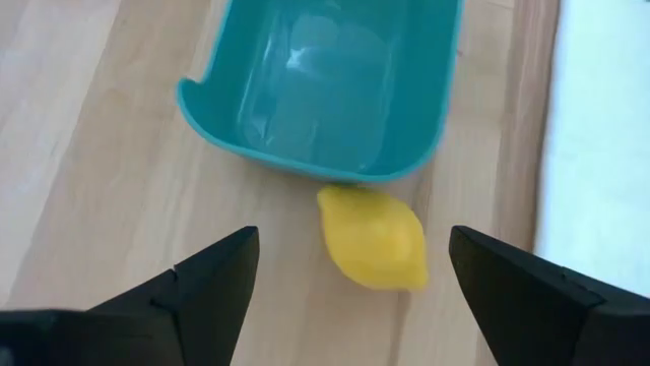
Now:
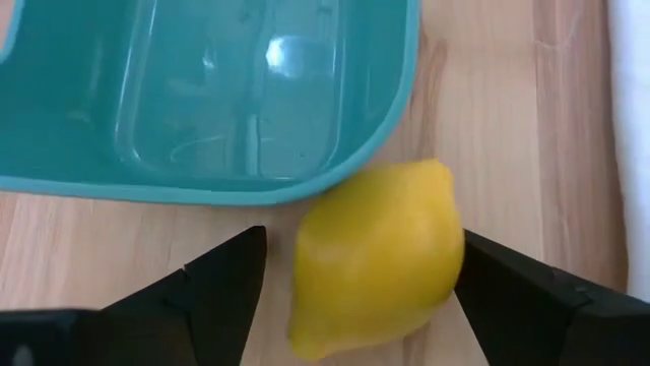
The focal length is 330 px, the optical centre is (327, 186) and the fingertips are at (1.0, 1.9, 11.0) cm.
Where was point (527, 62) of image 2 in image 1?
[496, 124]
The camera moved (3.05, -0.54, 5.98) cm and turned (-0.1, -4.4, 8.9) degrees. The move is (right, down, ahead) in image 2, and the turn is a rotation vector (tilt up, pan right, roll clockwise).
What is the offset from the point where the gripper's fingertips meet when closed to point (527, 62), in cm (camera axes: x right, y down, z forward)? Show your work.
Same point in image 1: (496, 124)
Lens distortion: small
With the camera's turn undone = (496, 124) rotated by (0.1, 4.4, -8.9) degrees = (517, 92)
Shift in y = 92 - 62 = 30 px
Pixels from centre = 92 - 186 = -94 px
Depth = (focal length * move down - pixels from centre * move ahead) / shift = (330 * (-0.54) - (-94) * 5.98) / 30 = (-178.2 - (-562.12)) / 30 = 383.92 / 30 = 12.8 cm
Right of the camera: about 7.9 cm
Down from the camera: about -4.9 cm
Offset = (right, down, depth) - fingertips = (7.9, -4.9, 12.8) - (1.0, 1.9, 11.0) = (6.9, -6.8, 1.8) cm
Is that point where the fingertips would close? no
